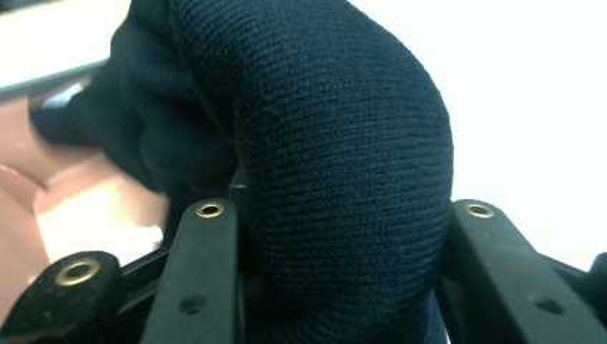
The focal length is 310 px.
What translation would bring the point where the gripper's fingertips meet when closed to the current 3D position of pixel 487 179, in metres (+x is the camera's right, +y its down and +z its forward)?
(0.187, 0.006, 0.219)

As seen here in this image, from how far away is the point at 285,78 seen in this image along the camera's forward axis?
0.222 ft

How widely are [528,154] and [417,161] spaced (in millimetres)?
374

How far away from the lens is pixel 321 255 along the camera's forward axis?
6.9cm

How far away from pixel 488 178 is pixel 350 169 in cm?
32.5

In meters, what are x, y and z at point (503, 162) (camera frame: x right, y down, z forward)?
(0.223, -0.011, 0.346)

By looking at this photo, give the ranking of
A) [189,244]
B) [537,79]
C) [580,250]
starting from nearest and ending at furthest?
[189,244]
[580,250]
[537,79]

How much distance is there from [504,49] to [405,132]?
1.645 ft

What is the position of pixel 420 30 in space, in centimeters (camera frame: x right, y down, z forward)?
(16.7, -20.3, 44.4)

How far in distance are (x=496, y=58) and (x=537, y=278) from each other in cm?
48.4

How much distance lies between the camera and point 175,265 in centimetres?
6.1

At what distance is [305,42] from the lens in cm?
7.0

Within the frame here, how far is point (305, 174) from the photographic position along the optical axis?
2.68 inches

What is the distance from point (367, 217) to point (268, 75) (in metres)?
0.038

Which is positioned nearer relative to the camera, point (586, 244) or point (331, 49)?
point (331, 49)

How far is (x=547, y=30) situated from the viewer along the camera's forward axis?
19.39 inches

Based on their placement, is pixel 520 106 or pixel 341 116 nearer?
pixel 341 116

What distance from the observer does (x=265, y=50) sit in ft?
0.227

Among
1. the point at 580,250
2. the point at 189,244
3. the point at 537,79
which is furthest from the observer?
the point at 537,79

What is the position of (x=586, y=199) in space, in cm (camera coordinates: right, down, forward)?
(31.0, 3.0, 33.8)

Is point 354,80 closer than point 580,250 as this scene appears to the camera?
Yes

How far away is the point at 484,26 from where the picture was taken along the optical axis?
474mm

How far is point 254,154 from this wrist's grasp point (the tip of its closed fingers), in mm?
45

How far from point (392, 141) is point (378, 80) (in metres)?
0.014

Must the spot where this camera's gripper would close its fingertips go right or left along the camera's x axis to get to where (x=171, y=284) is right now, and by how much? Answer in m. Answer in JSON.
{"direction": "left", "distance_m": 0.034}

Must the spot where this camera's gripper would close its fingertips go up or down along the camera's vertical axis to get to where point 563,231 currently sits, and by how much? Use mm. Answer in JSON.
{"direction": "down", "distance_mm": 58}

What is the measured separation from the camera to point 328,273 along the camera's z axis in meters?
0.070
